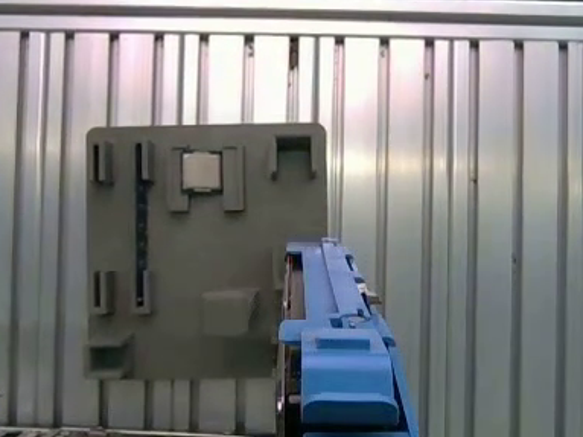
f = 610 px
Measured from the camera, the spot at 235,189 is 51.5 centimeters away.
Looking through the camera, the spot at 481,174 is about 53.3 centimeters away.
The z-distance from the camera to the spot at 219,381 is 52.3 centimeters.
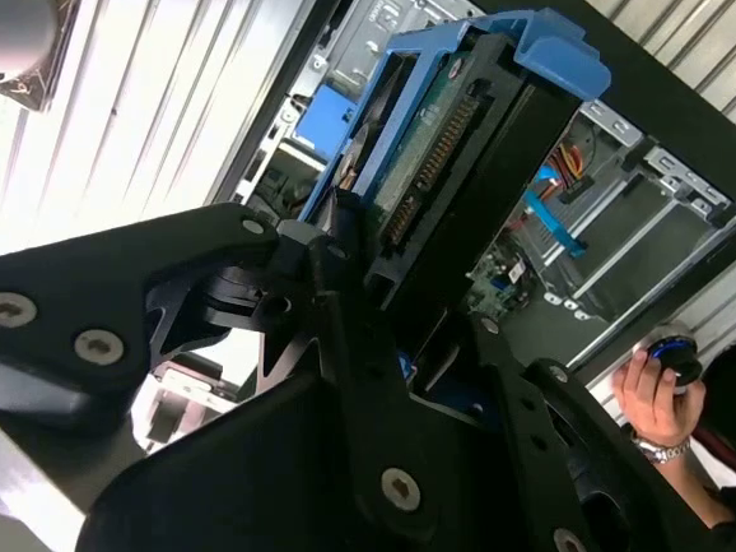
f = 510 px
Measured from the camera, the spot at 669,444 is 68.8 centimeters away.
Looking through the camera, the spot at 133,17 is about 44.7 centimeters away.
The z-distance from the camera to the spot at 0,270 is 6.9 centimeters.
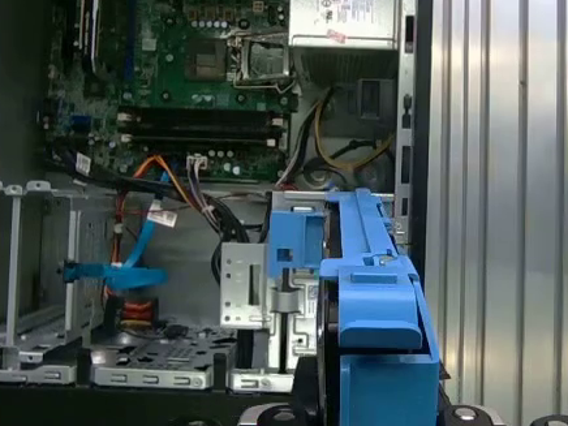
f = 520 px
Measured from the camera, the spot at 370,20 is 36.0 centimeters away.
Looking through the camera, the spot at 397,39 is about 35.8 centimeters away.
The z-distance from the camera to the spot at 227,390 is 36.9 centimeters.
